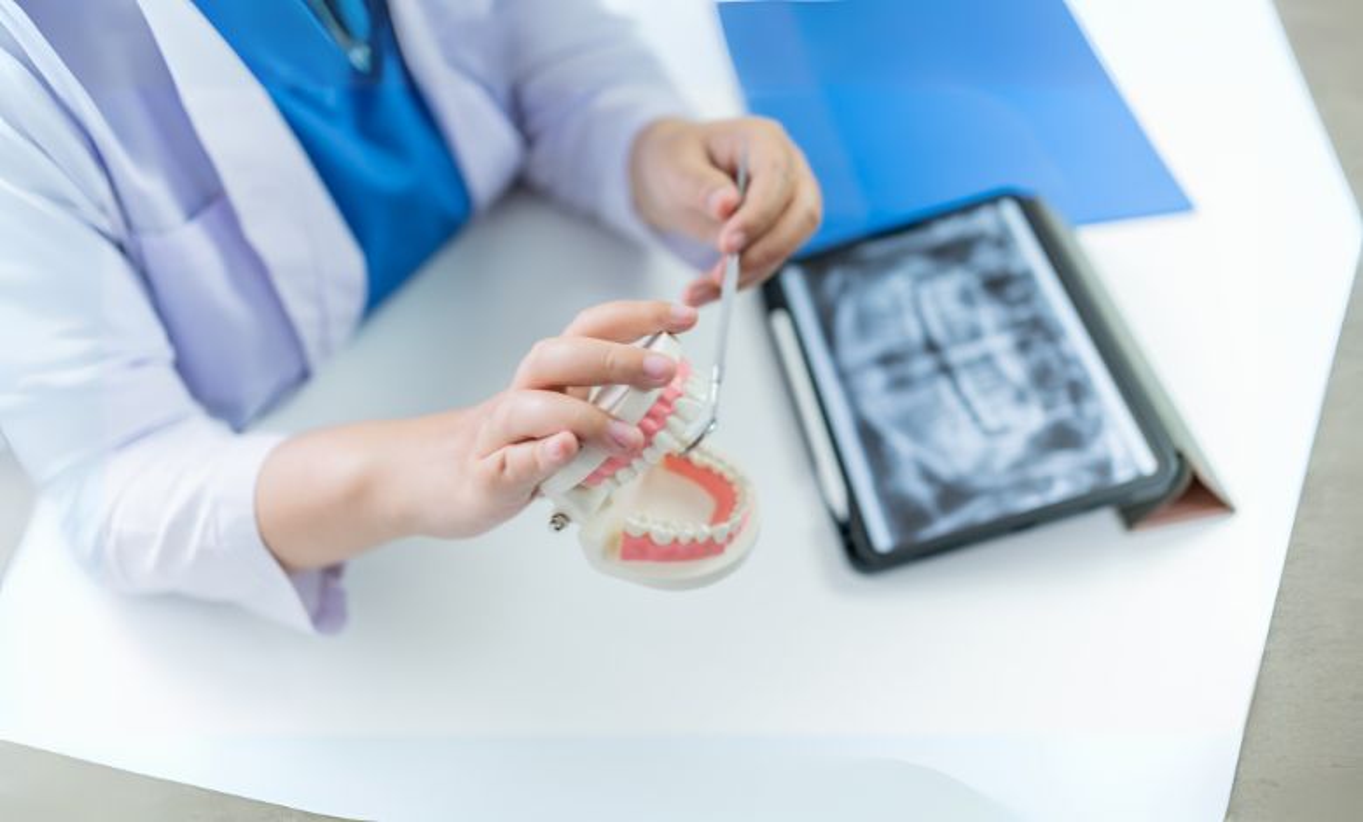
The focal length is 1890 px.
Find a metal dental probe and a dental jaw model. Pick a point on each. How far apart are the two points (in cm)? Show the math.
Metal dental probe: at (724, 320), depth ≈ 91.4 cm
Dental jaw model: at (657, 490), depth ≈ 89.8 cm
Offset across the image ≈ 8.7 cm
Depth offset = 91.4 − 89.8 = 1.6 cm
Straight-line distance = √(offset across the image² + depth offset²) = √(8.7² + 1.6²) = 8.8 cm
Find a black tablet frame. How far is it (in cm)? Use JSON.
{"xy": [1105, 348], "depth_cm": 99.5}
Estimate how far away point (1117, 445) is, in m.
0.96
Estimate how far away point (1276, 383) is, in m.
1.00
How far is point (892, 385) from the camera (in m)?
1.01
